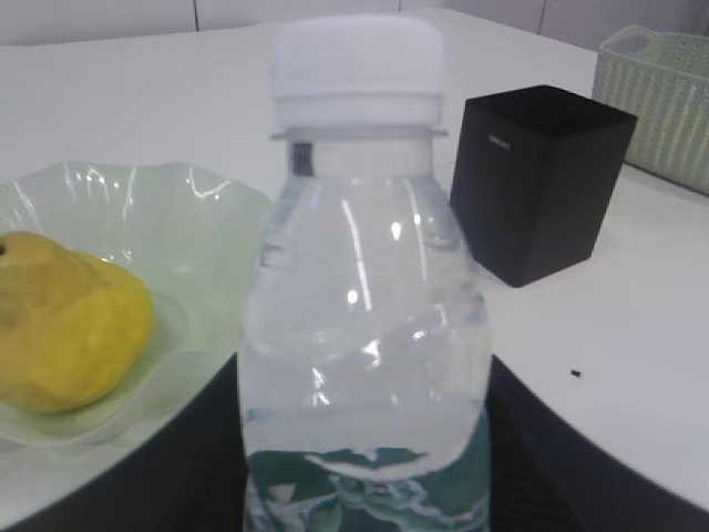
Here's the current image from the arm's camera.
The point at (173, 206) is 1.4 inches above the tabletop.
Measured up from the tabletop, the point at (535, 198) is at 2.5 inches.
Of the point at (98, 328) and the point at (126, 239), the point at (98, 328) is higher.
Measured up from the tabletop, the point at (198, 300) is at 0.0 inches.
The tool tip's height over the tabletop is 4.5 inches.
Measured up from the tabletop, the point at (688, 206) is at 0.0 inches.
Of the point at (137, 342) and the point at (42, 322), the point at (137, 342) is lower.
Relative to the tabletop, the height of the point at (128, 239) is 0.7 inches.
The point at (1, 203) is 1.9 inches above the tabletop.
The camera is 8.3 inches above the tabletop.
